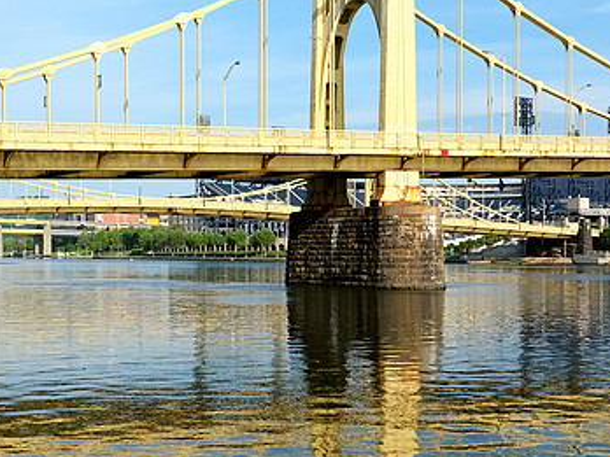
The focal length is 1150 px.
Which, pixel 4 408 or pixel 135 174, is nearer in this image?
pixel 4 408

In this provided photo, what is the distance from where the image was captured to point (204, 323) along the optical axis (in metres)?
47.0

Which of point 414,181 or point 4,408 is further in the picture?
point 414,181

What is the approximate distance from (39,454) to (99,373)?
1156 centimetres

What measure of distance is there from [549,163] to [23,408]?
54.5m

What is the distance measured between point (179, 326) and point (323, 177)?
32806 mm

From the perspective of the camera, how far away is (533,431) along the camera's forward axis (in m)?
18.2

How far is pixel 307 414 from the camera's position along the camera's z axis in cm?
2071

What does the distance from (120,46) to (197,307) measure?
790 inches

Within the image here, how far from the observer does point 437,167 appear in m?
69.5

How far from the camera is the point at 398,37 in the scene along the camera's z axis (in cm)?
6959

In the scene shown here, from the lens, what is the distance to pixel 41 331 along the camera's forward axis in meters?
43.4

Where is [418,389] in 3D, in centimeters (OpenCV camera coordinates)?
(238, 340, 2408)

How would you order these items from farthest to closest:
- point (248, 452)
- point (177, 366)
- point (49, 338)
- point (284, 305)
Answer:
point (284, 305), point (49, 338), point (177, 366), point (248, 452)

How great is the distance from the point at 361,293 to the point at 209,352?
34.9m

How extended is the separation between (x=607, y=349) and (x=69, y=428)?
19.1 meters

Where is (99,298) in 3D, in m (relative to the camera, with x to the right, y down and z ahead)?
(-12.29, 4.27, 71.33)

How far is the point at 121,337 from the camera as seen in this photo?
132ft

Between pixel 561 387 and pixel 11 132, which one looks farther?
pixel 11 132

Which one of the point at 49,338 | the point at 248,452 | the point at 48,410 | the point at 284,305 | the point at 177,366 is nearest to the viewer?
the point at 248,452

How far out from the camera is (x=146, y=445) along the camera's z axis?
57.6 ft

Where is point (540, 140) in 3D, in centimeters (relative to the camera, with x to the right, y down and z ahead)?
(1451, -542, 7000)

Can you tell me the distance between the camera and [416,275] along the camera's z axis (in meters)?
68.1
